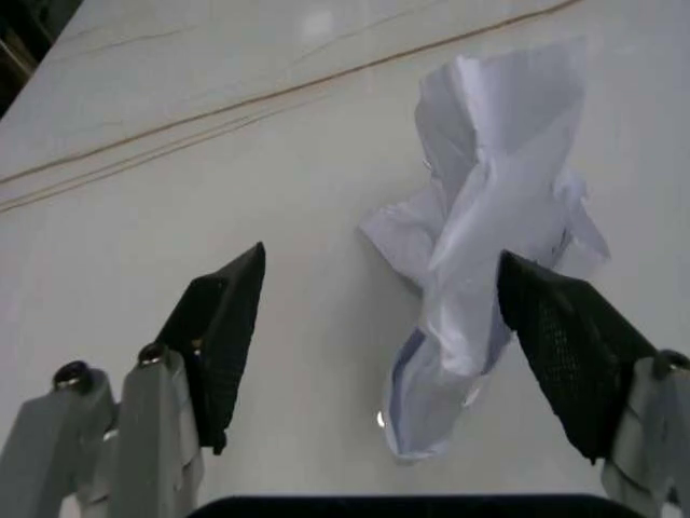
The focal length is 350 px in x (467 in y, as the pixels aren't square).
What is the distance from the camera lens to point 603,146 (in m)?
0.217

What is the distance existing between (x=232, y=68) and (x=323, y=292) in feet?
0.742

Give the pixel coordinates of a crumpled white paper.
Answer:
(485, 239)

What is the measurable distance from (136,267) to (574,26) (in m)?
0.361

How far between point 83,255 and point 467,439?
0.285 metres

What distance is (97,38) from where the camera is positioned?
439 mm

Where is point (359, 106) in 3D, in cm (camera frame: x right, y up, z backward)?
(1.3, 9.0, -27.9)

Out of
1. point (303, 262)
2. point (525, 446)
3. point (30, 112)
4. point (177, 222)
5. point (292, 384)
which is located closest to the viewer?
point (525, 446)

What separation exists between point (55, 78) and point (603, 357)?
55.0 centimetres

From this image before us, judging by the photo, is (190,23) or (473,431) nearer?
(473,431)

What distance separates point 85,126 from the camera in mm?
348

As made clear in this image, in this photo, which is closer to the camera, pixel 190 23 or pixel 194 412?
pixel 194 412

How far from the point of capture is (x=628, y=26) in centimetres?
26.0

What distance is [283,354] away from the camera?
0.196 m

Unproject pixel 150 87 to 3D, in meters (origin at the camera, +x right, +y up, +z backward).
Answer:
(-0.199, 0.130, -0.357)

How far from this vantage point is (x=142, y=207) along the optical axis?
0.276m

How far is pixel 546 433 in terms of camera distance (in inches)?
6.07

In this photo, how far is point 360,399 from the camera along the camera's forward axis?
17.7 cm
